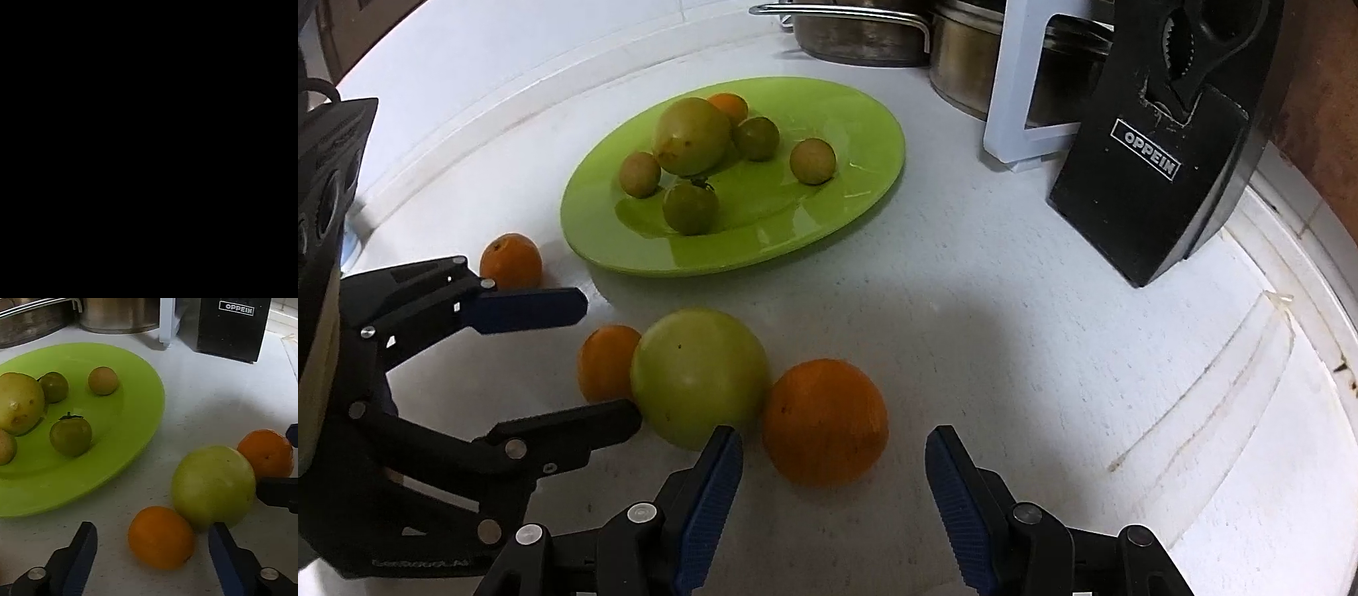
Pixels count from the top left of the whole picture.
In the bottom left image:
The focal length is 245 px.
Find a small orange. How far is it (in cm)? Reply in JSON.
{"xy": [161, 537], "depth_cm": 11.4}
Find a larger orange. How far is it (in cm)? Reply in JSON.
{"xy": [266, 453], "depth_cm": 13.9}
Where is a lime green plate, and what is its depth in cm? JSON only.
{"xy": [139, 417], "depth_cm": 18.2}
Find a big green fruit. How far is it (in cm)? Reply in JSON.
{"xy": [212, 486], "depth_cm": 11.8}
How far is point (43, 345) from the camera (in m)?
0.307
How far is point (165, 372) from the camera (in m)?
0.253
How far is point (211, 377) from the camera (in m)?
0.251
